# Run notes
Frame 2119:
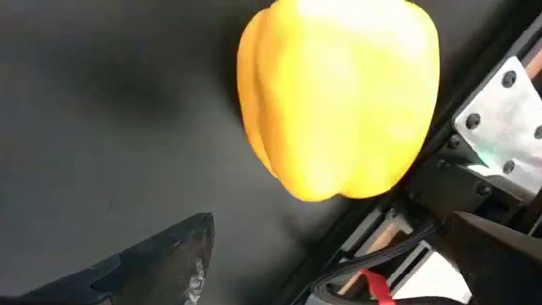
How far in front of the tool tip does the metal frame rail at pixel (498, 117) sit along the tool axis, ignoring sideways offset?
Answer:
Looks like 10.1 centimetres.
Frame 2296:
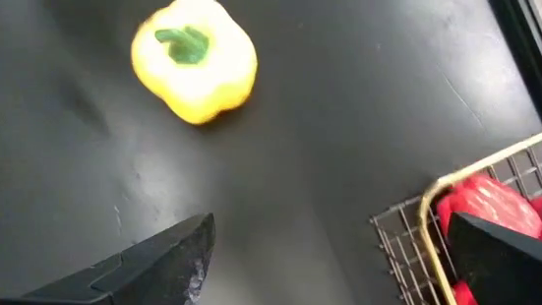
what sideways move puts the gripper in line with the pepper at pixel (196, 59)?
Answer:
Maybe 8.6 centimetres left.
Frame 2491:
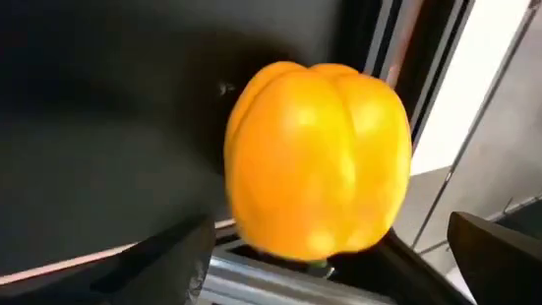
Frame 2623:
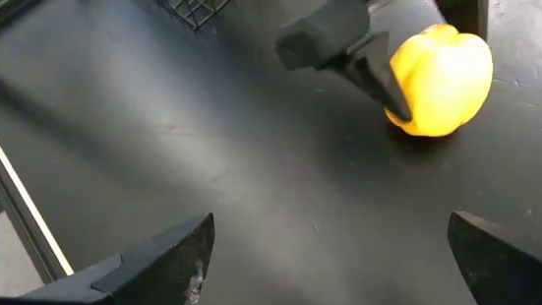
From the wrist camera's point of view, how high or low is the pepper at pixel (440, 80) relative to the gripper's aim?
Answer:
I'd say 4.0 centimetres up.
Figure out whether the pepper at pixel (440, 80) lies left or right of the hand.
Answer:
Hmm, right.
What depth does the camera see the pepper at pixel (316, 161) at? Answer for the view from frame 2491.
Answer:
I'd say 11.4 centimetres.
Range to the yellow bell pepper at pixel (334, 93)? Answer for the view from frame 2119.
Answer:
Close to 11.1 centimetres.
